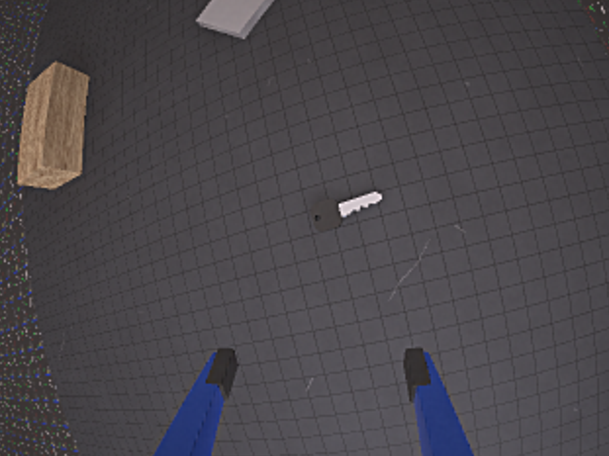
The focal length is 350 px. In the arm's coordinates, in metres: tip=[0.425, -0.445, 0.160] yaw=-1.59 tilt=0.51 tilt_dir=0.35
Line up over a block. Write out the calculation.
Block: pixel (53, 128)
Where the gripper would land: (364, 310)
Error right in the image ~ -0.285 m
Error up in the image ~ 0.165 m
Image right, in the arm's axes = (cos(yaw), sin(yaw)) = (cos(-1.59), sin(-1.59)) = (-0.019, -1.000)
Image up, in the arm's axes = (-sin(yaw), cos(yaw)) = (1.000, -0.019)
Move = error right * image right + error up * image up = -0.285 * (-0.019, -1.000) + 0.165 * (1.000, -0.019) = (0.170, 0.282) m
Target = tip + move = (0.425, -0.445) + (0.170, 0.282) = (0.595, -0.163) m
Length of the move = sqrt(0.170**2 + 0.282**2) = 0.329 m
Lined up before the move (within 0.02 m)? 0.329 >= 0.02, so no
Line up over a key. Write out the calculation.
Key: pixel (337, 210)
Where the gripper would land: (364, 310)
Error right in the image ~ -0.015 m
Error up in the image ~ 0.065 m
Image right, in the arm's axes = (cos(yaw), sin(yaw)) = (cos(-1.59), sin(-1.59)) = (-0.019, -1.000)
Image up, in the arm's axes = (-sin(yaw), cos(yaw)) = (1.000, -0.019)
Move = error right * image right + error up * image up = -0.015 * (-0.019, -1.000) + 0.065 * (1.000, -0.019) = (0.065, 0.014) m
Target = tip + move = (0.425, -0.445) + (0.065, 0.014) = (0.490, -0.431) m
Length of the move = sqrt(0.065**2 + 0.014**2) = 0.066 m
Lined up before the move (within 0.02 m)? 0.066 >= 0.02, so no
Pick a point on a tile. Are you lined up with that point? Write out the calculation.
Tile: pixel (239, 4)
Where the gripper would land: (364, 310)
Error right in the image ~ -0.095 m
Error up in the image ~ 0.245 m
Image right, in the arm's axes = (cos(yaw), sin(yaw)) = (cos(-1.59), sin(-1.59)) = (-0.019, -1.000)
Image up, in the arm's axes = (-sin(yaw), cos(yaw)) = (1.000, -0.019)
Move = error right * image right + error up * image up = -0.095 * (-0.019, -1.000) + 0.245 * (1.000, -0.019) = (0.247, 0.090) m
Target = tip + move = (0.425, -0.445) + (0.247, 0.090) = (0.672, -0.355) m
Length of the move = sqrt(0.247**2 + 0.090**2) = 0.263 m
Lined up (within 0.02 m)? 0.263 >= 0.02, so no
